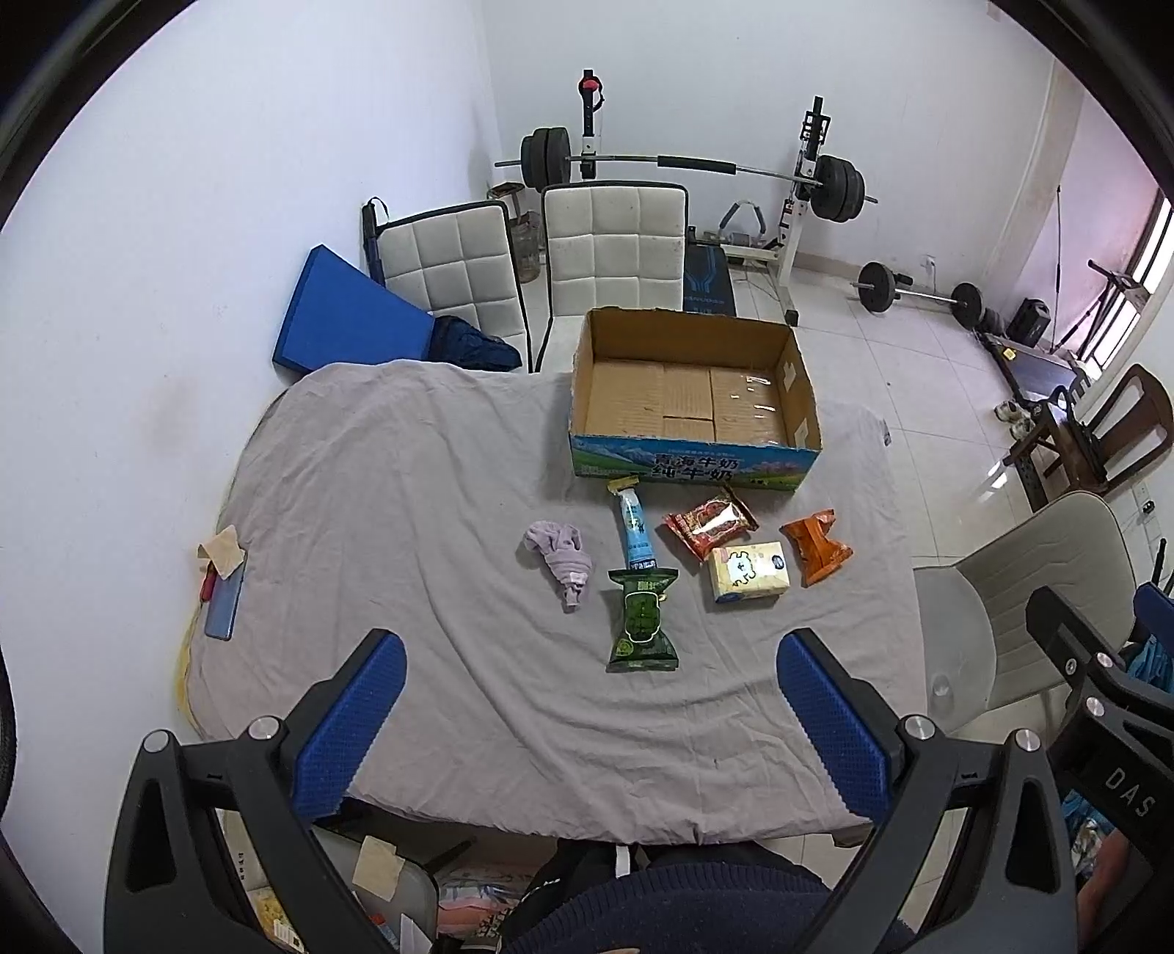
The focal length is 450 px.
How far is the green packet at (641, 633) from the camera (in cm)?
54.8
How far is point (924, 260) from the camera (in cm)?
180.6
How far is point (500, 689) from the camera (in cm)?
49.5
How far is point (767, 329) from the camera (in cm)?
64.0
